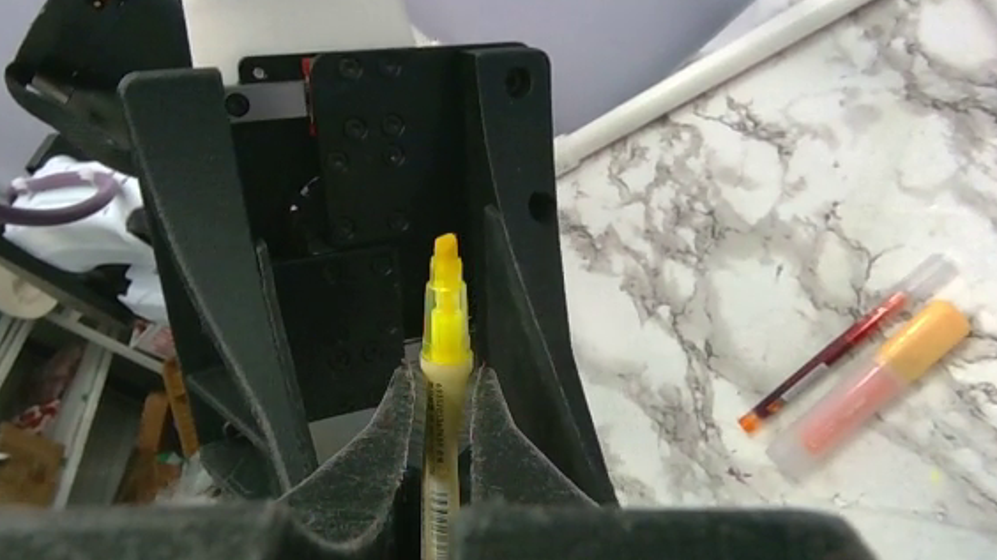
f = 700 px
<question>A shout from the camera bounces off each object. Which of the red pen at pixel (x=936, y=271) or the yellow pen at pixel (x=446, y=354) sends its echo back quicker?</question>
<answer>The yellow pen</answer>
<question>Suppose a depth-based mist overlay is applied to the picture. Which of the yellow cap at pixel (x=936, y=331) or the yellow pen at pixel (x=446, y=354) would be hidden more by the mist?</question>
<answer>The yellow cap</answer>
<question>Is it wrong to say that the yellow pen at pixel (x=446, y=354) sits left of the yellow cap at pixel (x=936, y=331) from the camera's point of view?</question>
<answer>No</answer>
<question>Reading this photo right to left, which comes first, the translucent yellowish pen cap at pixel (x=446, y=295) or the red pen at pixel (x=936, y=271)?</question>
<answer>The red pen</answer>
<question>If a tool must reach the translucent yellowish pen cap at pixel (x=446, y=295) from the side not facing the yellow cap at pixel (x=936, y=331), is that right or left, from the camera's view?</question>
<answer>Left</answer>
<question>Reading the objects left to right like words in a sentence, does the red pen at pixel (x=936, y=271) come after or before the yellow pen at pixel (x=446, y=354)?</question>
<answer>After</answer>
